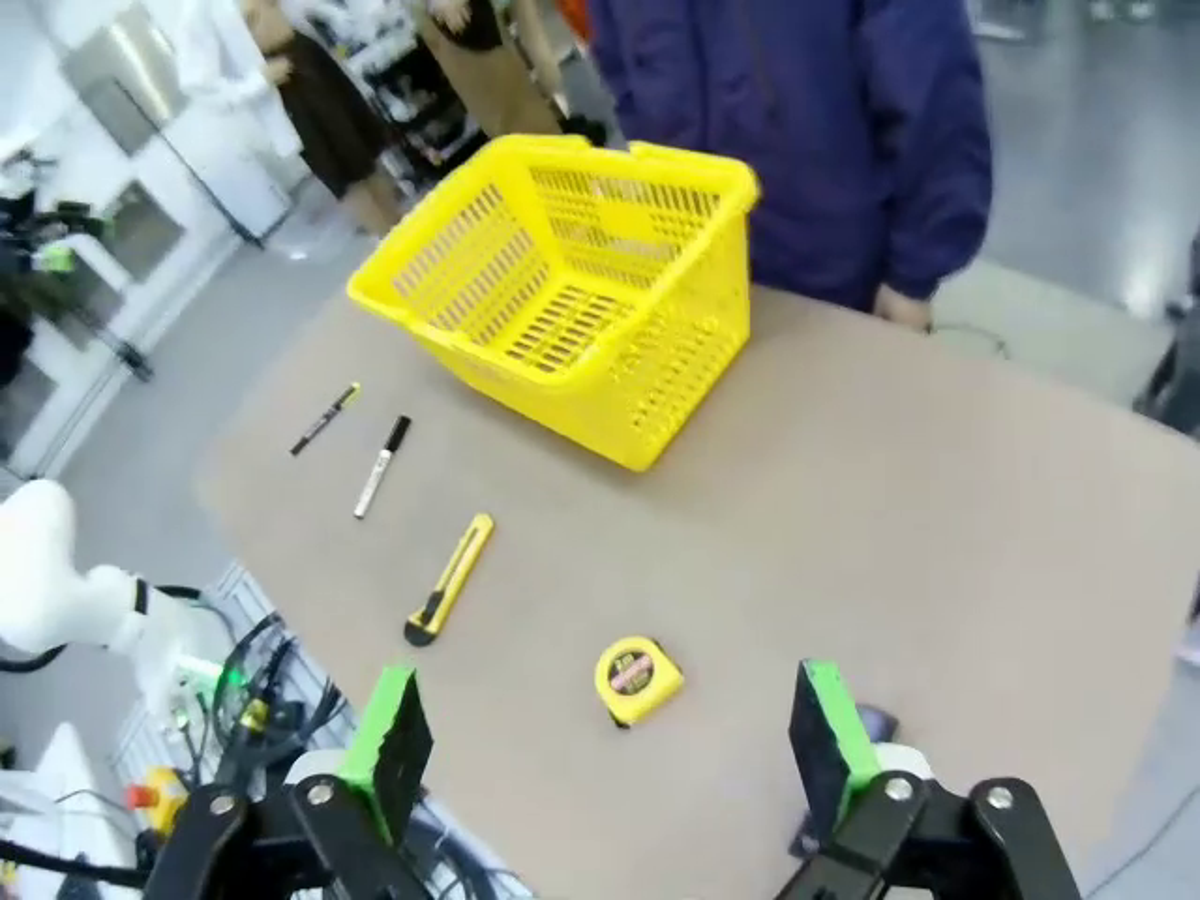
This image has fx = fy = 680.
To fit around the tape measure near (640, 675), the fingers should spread 2.4 inches.
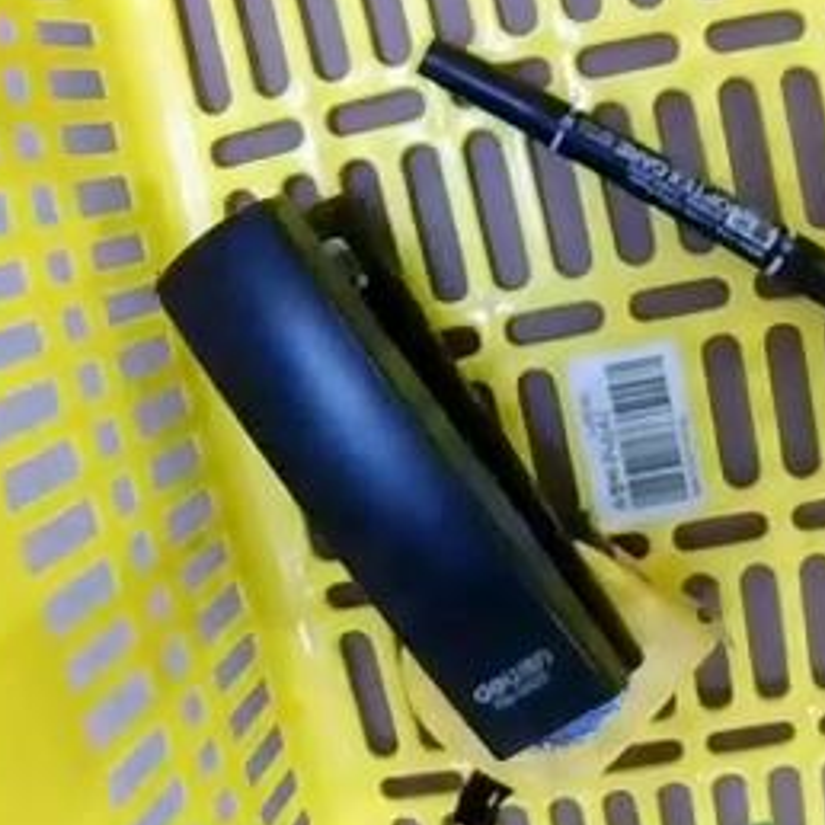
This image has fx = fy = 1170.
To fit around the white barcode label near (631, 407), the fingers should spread 0.9 inches.
